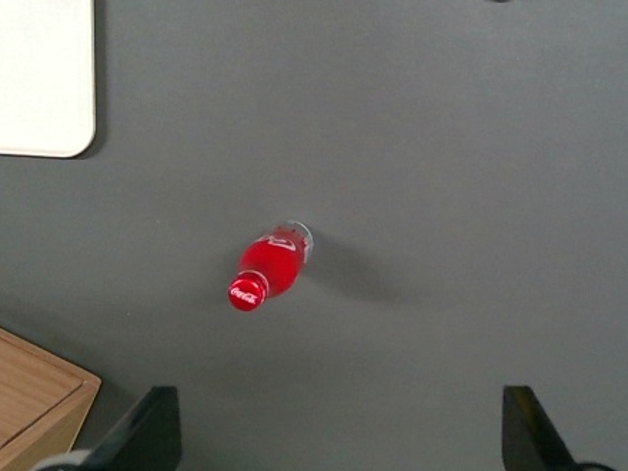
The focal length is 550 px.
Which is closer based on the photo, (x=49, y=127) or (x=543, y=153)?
(x=543, y=153)

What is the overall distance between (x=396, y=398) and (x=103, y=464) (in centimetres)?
56.0

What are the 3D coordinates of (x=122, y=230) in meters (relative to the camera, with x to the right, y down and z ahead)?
(-0.212, -0.006, 0.636)

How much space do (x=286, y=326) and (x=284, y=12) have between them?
1.125ft

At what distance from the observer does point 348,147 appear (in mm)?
590

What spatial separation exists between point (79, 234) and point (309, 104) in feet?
0.973

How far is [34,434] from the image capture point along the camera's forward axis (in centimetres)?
56.8

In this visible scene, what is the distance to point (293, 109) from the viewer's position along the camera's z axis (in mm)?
589

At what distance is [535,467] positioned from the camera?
10.6 centimetres

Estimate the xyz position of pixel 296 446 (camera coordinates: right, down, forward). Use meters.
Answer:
(-0.019, 0.247, 0.663)

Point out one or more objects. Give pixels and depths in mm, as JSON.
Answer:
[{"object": "red bottle", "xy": [270, 266], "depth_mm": 485}]

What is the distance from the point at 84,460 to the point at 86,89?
1.868 ft

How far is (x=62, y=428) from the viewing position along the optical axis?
0.623 m

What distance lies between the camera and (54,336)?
0.669 m

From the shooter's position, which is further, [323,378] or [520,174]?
[323,378]

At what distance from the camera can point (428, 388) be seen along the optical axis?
2.072 feet

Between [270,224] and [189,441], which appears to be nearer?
[270,224]

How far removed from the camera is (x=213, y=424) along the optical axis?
0.669 metres
